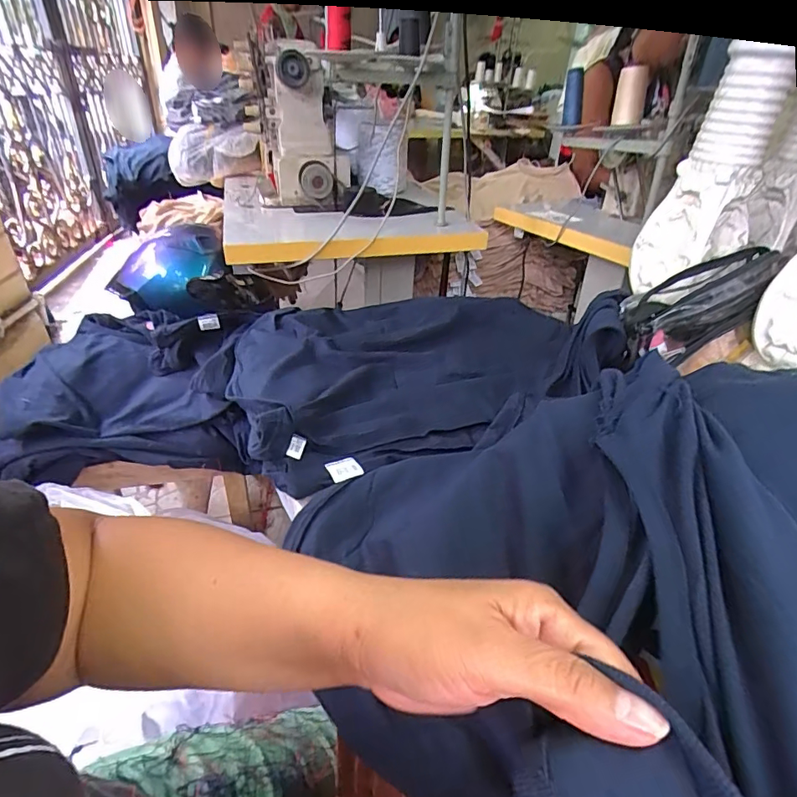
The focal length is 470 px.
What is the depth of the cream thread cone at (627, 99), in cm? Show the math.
Opposite edges: (636, 65), (625, 126)
Actual size ≈ 11.8 cm
Size in the image = √((636 − 625)² + (126 − 65)²) = 62 px
Distance from the camera = focal length × actual size / size in the image = 470 × 11.8 / 62 = 89.5 cm
